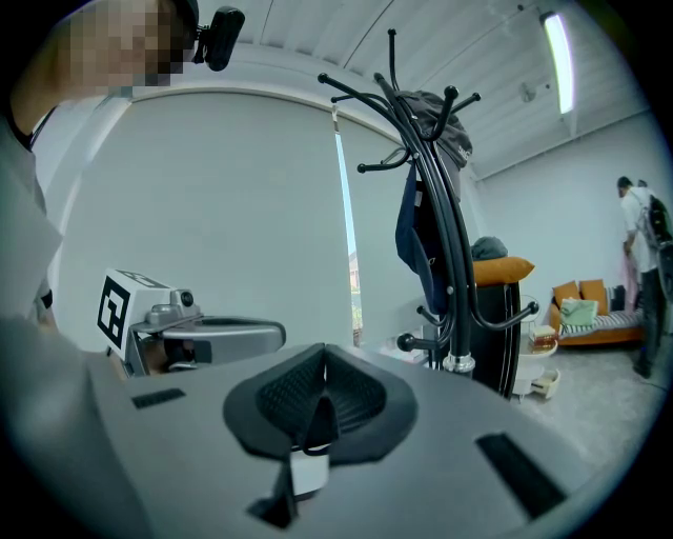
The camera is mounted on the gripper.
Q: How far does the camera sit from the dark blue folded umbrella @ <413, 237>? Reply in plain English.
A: It's 9.4 in away.
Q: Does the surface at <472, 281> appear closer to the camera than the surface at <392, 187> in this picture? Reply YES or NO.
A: YES
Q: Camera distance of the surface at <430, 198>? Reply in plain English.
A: I'd say 8.8 in.
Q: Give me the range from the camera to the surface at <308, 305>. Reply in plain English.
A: Maybe 29.0 in.
